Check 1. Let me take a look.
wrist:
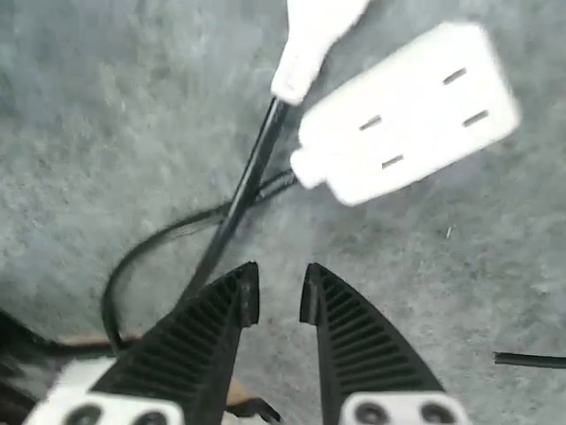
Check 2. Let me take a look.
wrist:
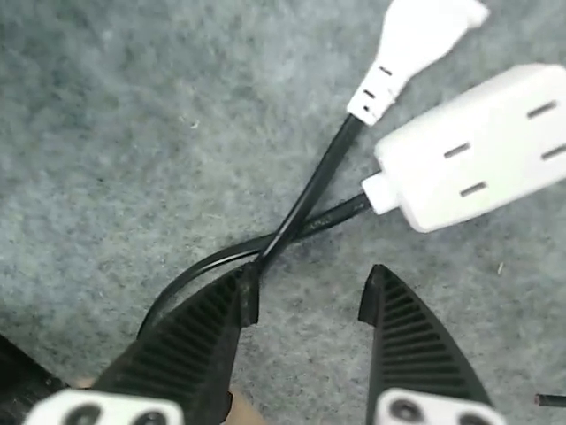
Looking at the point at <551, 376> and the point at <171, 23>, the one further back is the point at <551, 376>.
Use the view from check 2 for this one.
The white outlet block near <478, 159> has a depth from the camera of 0.105 m.
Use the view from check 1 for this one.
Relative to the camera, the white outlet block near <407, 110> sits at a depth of 0.097 m.
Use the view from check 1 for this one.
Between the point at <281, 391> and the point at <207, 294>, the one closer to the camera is the point at <207, 294>.
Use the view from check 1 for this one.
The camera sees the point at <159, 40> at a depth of 0.111 m.
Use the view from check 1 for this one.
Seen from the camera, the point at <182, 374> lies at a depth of 0.083 m.
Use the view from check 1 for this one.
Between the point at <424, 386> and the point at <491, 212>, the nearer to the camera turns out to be the point at <424, 386>.
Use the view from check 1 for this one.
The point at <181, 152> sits 0.127 m from the camera.
